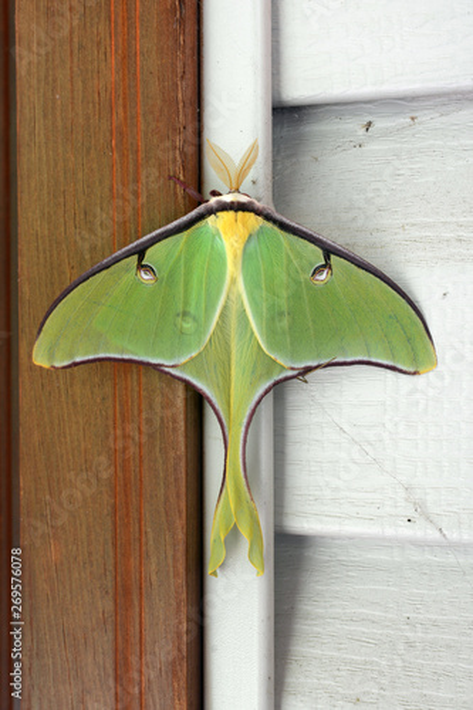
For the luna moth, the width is four inches.
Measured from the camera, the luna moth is eight inches away.
